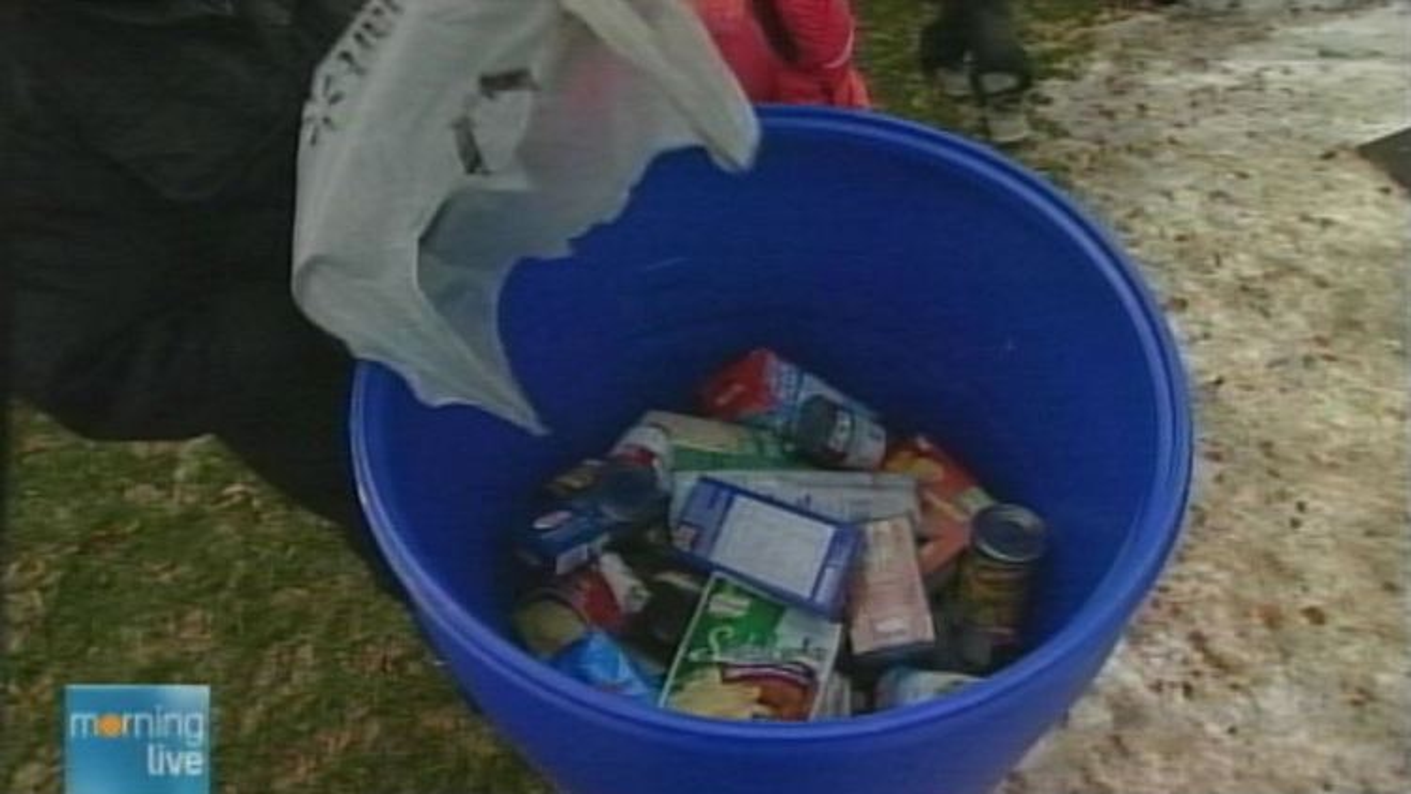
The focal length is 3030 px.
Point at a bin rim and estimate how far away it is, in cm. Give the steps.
Pixel: (996, 685)
Edge pixels: (446, 633), (1184, 369)
Span in pixels = √((1184 - 446)² + (633 - 369)²) = 784 px
True span ≈ 52.0 cm
Distance from the camera = focal length · true span / span in pixels = 3030 · 52.0 / 784 = 201.0 cm
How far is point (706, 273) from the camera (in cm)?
235.2
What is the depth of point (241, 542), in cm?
266.5
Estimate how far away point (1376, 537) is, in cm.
258.7
